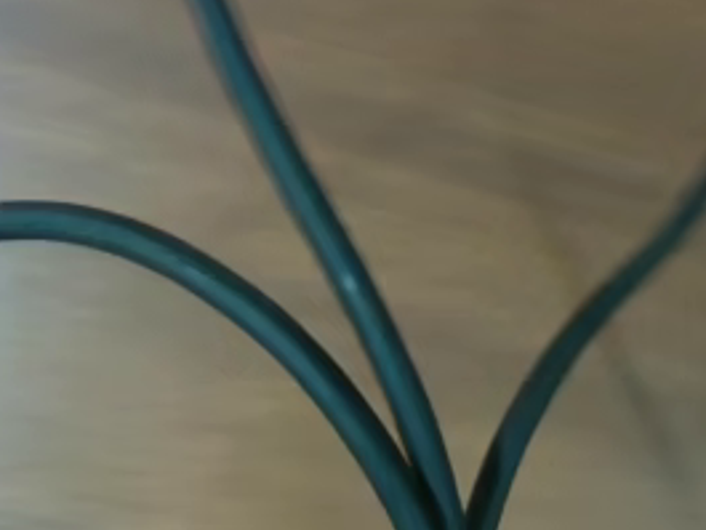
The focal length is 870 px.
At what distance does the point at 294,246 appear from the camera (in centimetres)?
19.3

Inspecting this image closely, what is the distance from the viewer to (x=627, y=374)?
190 millimetres

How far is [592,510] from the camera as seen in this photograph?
183mm

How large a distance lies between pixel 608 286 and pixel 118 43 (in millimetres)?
120

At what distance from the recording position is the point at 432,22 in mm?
203

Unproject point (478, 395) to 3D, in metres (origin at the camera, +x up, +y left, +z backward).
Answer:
(-0.029, -0.028, -0.188)

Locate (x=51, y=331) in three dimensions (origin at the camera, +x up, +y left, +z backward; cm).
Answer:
(-1.4, 6.1, -18.7)

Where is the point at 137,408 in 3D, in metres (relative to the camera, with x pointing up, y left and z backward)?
(-0.030, 0.044, -0.185)

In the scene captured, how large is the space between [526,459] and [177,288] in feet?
0.28

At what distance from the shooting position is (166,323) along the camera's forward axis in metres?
0.19

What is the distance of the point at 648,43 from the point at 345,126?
7.6 cm

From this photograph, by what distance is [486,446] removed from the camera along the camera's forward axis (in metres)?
0.18

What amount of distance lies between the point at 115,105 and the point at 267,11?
39 millimetres

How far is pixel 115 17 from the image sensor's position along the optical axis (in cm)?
20.0

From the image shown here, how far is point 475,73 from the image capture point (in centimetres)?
20.2

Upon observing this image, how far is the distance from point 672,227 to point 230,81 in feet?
0.35

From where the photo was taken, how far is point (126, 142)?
19.5 centimetres

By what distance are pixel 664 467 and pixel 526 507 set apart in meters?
0.03
